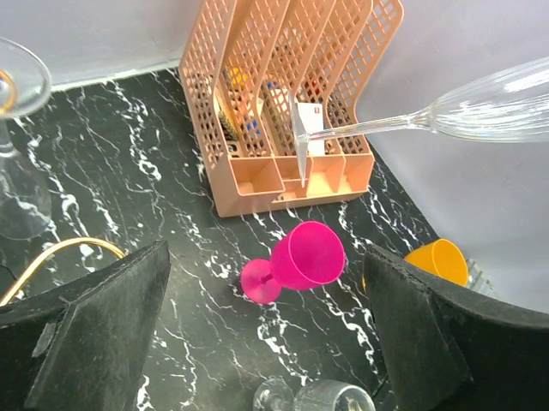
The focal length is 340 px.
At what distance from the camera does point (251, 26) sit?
568mm

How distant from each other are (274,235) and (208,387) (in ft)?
0.857

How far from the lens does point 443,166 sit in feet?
2.596

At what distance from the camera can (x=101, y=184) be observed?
0.497 m

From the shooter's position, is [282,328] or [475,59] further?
[475,59]

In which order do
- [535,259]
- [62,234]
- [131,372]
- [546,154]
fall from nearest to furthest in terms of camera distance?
1. [131,372]
2. [62,234]
3. [546,154]
4. [535,259]

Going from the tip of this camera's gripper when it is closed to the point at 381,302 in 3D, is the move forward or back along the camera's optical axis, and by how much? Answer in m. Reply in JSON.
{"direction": "back", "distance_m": 0.028}

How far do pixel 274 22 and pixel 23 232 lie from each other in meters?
0.458

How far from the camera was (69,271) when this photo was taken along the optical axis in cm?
43.2

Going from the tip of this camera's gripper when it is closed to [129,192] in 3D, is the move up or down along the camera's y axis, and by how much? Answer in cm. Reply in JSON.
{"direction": "up", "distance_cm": 4.3}

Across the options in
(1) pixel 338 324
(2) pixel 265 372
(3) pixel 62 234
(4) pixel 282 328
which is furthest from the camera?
(1) pixel 338 324

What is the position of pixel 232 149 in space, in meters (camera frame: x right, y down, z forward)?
(-0.068, -0.110, 0.633)

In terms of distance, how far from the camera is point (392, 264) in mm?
113

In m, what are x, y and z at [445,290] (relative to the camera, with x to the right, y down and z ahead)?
(0.047, 0.022, 0.089)

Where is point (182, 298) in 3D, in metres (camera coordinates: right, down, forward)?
(-0.124, 0.131, 0.486)

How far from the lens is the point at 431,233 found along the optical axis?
816mm

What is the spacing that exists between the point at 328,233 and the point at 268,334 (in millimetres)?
196

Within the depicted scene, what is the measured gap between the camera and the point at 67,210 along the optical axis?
46.1 centimetres

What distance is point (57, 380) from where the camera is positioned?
0.071 metres

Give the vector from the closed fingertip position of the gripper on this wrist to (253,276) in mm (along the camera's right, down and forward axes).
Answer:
(-22, 92, 394)

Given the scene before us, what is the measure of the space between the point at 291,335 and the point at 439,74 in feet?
2.045

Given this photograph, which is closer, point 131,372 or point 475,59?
point 131,372

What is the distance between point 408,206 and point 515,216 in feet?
0.718

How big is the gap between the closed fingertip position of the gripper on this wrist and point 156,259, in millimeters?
46

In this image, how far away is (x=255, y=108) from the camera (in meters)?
0.591

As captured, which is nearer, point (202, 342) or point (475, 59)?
point (202, 342)
